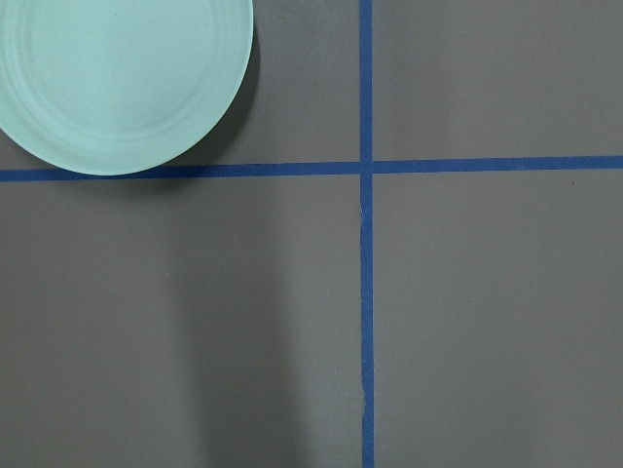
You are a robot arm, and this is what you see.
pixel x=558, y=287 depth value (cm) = 37
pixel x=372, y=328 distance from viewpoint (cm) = 38
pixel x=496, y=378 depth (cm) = 37
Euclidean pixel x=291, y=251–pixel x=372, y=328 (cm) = 9
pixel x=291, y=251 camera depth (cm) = 37
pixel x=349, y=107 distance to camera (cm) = 36
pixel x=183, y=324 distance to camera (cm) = 38
